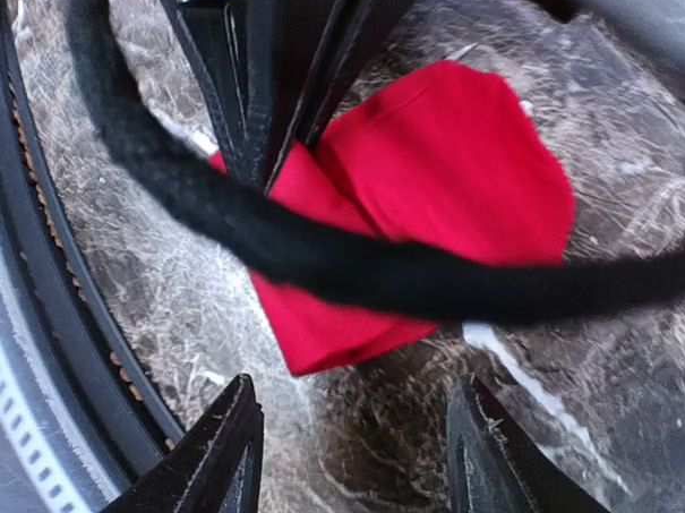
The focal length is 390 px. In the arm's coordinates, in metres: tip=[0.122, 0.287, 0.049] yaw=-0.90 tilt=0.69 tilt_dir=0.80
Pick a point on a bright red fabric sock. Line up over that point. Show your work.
Bright red fabric sock: pixel (438, 162)
Going straight down, the gripper lands at: (364, 359)
Gap right in the picture ≈ 0.022 m
Gap up in the picture ≈ 0.058 m
Picture right, in the arm's axes = (cos(yaw), sin(yaw)) = (cos(-0.90), sin(-0.90)) = (0.622, -0.783)
Picture up, in the arm's axes = (-sin(yaw), cos(yaw)) = (0.783, 0.622)
Move = gap right · picture right + gap up · picture up = 0.022 · (0.622, -0.783) + 0.058 · (0.783, 0.622) = (0.059, 0.019) m
Goal = tip + move = (0.122, 0.287) + (0.059, 0.019) = (0.181, 0.306) m
Distance to move = √(0.059² + 0.019²) = 0.062 m
Lined up already (within 0.02 m)? 0.062 ≥ 0.02, so no
